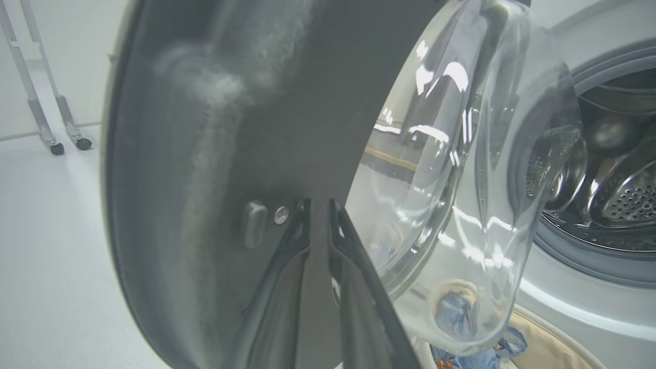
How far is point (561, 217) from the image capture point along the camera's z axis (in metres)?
0.395

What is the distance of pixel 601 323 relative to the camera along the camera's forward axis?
36.5 centimetres

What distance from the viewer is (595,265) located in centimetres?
36.3

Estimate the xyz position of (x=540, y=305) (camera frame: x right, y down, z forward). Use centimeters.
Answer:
(36.9, 21.5, 41.7)

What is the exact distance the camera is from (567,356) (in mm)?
382

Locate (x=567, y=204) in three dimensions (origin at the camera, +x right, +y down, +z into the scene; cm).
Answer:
(38.9, 3.9, 39.2)

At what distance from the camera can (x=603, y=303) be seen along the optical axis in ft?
1.205

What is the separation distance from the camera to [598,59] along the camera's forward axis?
0.291 metres

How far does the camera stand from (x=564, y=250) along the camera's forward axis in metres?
0.389

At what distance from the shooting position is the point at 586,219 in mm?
375

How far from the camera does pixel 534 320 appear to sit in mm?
416

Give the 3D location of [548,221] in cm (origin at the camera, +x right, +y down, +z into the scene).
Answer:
(36.8, 6.8, 40.5)
